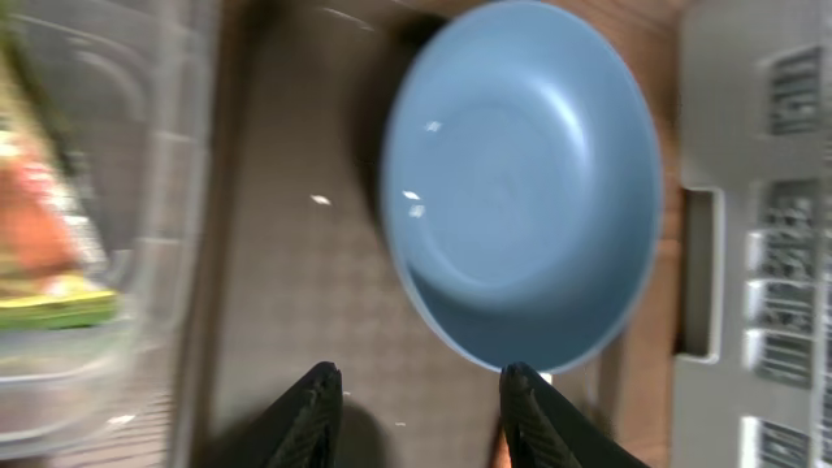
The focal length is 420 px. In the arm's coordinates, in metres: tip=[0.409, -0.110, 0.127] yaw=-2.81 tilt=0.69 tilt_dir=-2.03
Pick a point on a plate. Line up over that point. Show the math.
Plate: at (521, 167)
Where the gripper would land: (282, 303)
Gap right in the image ≈ 0.152 m
Gap up in the image ≈ 0.080 m
Image right, in the arm's axes = (cos(yaw), sin(yaw)) = (cos(-2.81), sin(-2.81)) = (-0.946, -0.326)
Image up, in the arm's axes = (-sin(yaw), cos(yaw)) = (0.326, -0.946)
Move = gap right * image right + gap up * image up = 0.152 * (-0.946, -0.326) + 0.080 * (0.326, -0.946) = (-0.118, -0.125) m
New position = tip + move = (0.409, -0.110) + (-0.118, -0.125) = (0.291, -0.235) m
Length of the move = sqrt((-0.118)^2 + (-0.125)^2) = 0.172 m
Already lined up (within 0.02 m)? 0.172 >= 0.02, so no
